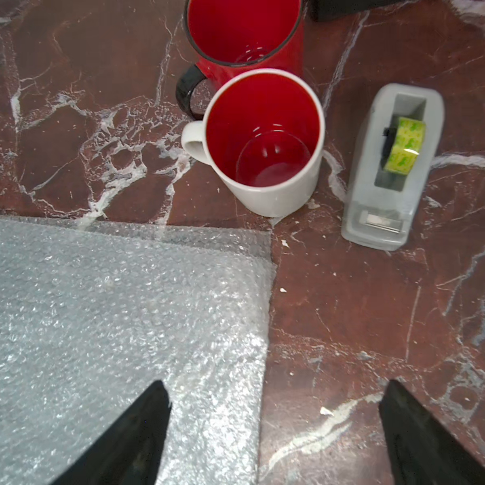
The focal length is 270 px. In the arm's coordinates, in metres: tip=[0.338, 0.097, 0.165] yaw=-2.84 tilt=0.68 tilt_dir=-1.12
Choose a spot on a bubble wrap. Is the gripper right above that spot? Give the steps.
Bubble wrap: at (41, 319)
Going straight down, the gripper lands at: (295, 337)
Gap right in the picture ≈ -0.254 m
Gap up in the picture ≈ 0.011 m
Picture right, in the arm's axes = (cos(yaw), sin(yaw)) = (cos(-2.84), sin(-2.84)) = (-0.955, -0.297)
Picture up, in the arm's axes = (-sin(yaw), cos(yaw)) = (0.297, -0.955)
Move = gap right × picture right + gap up × picture up = -0.254 × (-0.955, -0.297) + 0.011 × (0.297, -0.955) = (0.246, 0.065) m
New position = tip + move = (0.338, 0.097) + (0.246, 0.065) = (0.584, 0.162) m
Length of the move = √(0.246² + 0.065²) = 0.254 m
Lined up (within 0.02 m)? 0.254 ≥ 0.02, so no
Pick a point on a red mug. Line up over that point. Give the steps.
Red mug: at (243, 36)
Going straight down, the gripper lands at: (295, 337)
Gap right in the picture ≈ -0.042 m
Gap up in the picture ≈ 0.252 m
Picture right, in the arm's axes = (cos(yaw), sin(yaw)) = (cos(-2.84), sin(-2.84)) = (-0.955, -0.297)
Picture up, in the arm's axes = (-sin(yaw), cos(yaw)) = (0.297, -0.955)
Move = gap right × picture right + gap up × picture up = -0.042 × (-0.955, -0.297) + 0.252 × (0.297, -0.955) = (0.115, -0.228) m
New position = tip + move = (0.338, 0.097) + (0.115, -0.228) = (0.453, -0.131) m
Length of the move = √(0.115² + (-0.228)²) = 0.255 m
Lined up before the move (within 0.02 m)? 0.255 ≥ 0.02, so no
